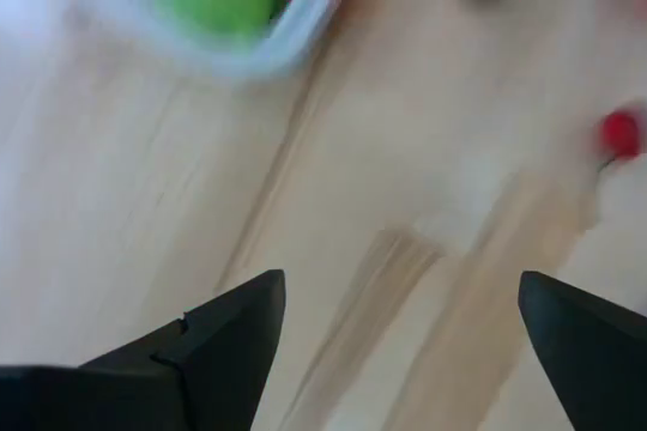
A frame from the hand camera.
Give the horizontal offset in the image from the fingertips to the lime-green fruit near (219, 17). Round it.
7 cm left.
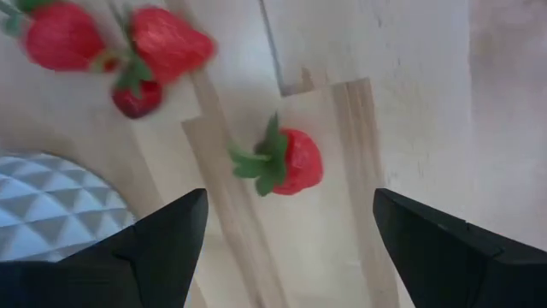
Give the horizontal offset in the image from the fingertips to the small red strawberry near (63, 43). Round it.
10 cm left.
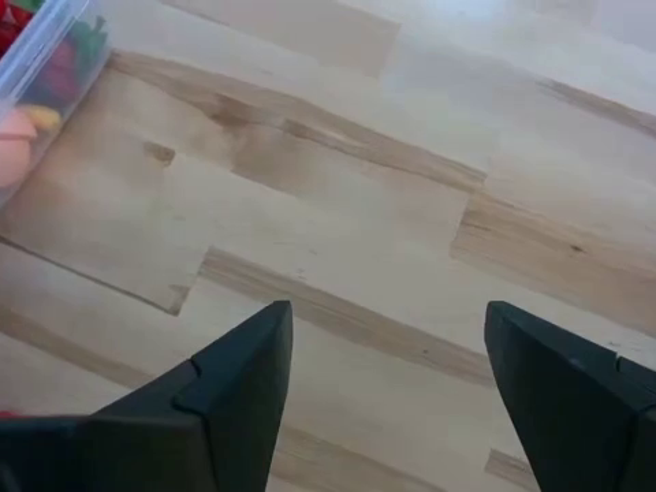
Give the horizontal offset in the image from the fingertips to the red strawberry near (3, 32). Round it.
22 cm left.
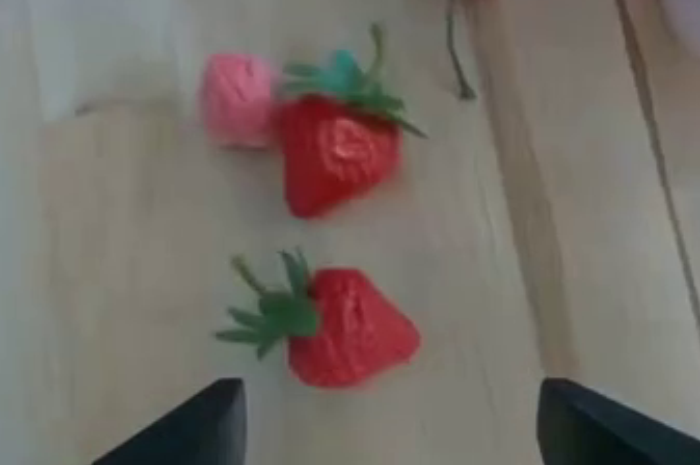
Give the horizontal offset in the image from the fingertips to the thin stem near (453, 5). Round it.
2 cm right.
